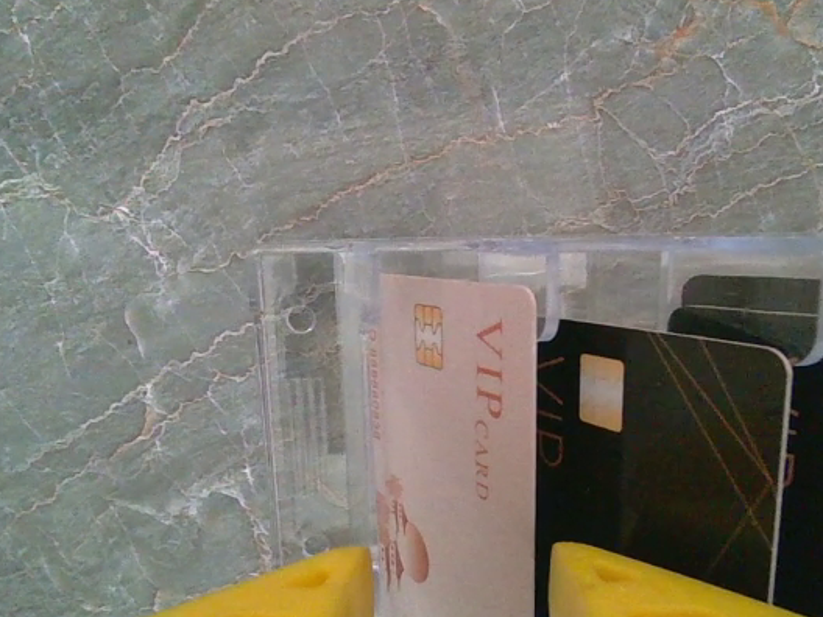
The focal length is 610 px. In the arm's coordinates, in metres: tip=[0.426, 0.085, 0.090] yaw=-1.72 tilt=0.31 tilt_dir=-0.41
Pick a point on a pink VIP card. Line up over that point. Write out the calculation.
Pink VIP card: at (460, 426)
Going straight down, the gripper lands at: (454, 530)
Gap right in the image ≈ 0.001 m
Gap up in the image ≈ 0.019 m
Image right, in the arm's axes = (cos(yaw), sin(yaw)) = (cos(-1.72), sin(-1.72)) = (-0.149, -0.989)
Image up, in the arm's axes = (-sin(yaw), cos(yaw)) = (0.989, -0.149)
Move = gap right × image right + gap up × image up = 0.001 × (-0.149, -0.989) + 0.019 × (0.989, -0.149) = (0.019, -0.004) m
Goal = tip + move = (0.426, 0.085) + (0.019, -0.004) = (0.445, 0.081) m
Length of the move = √(0.019² + (-0.004)²) = 0.019 m
Already lined up (within 0.02 m)? 0.019 < 0.02, so yes
